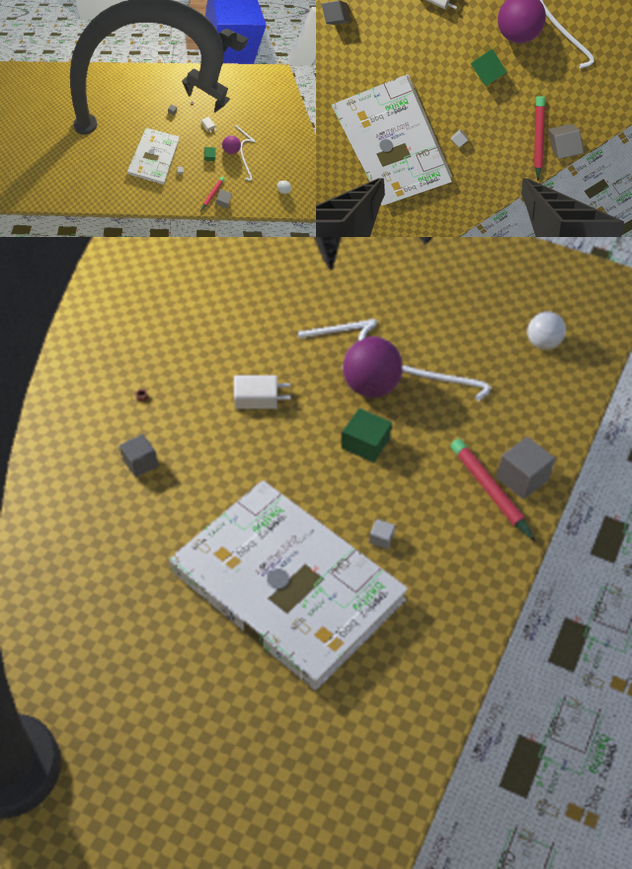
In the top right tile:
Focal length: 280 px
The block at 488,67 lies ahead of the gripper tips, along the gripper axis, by 279 mm.
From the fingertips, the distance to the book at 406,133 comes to 307 mm.
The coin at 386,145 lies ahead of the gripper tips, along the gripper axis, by 290 mm.
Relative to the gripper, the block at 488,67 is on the right.
